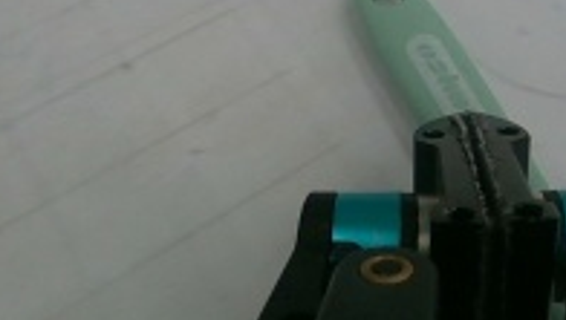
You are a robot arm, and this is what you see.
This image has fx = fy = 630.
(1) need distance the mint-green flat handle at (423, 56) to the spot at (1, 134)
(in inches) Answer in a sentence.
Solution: It comes to 3.1 inches.
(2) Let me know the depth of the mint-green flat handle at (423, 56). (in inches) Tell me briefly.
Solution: Somewhere near 4.6 inches.
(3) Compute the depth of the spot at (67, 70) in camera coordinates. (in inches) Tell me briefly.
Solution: Around 5.1 inches.
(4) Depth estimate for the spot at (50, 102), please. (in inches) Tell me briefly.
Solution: 5.0 inches.
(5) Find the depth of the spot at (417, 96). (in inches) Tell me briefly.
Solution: Around 4.4 inches.
